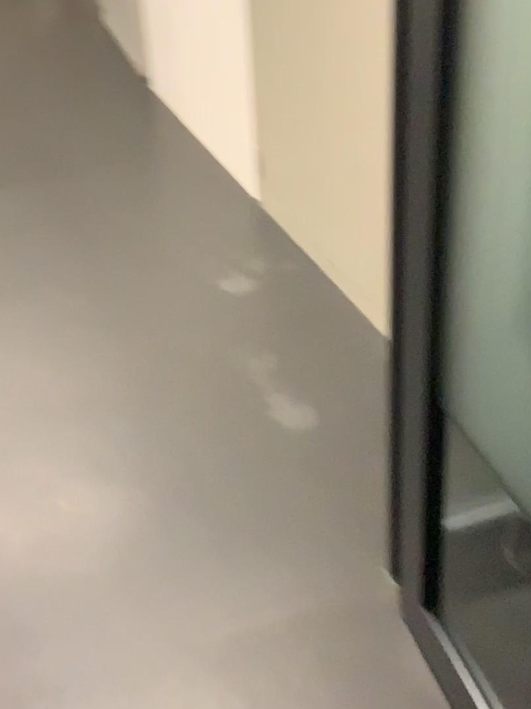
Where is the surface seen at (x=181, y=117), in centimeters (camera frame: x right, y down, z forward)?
(-34, -96, 423)

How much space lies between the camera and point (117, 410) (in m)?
2.48

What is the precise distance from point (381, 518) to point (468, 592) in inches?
10.3

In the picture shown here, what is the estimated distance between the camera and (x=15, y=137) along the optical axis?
4199 millimetres

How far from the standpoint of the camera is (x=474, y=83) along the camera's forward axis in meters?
1.23

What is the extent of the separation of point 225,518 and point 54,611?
0.40 metres

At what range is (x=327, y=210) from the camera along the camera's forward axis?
2929 millimetres

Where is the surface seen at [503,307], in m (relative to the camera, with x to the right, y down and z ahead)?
(0.29, -0.06, 1.31)

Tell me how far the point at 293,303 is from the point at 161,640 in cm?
123

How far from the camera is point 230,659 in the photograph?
1.82m

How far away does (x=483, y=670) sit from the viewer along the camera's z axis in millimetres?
1739

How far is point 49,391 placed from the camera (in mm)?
2566

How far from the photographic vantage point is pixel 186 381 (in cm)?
257

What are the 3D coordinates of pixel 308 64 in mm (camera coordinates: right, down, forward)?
(115, -786, 2827)

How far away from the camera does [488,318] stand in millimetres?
1364

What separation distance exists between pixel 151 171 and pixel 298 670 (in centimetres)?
237
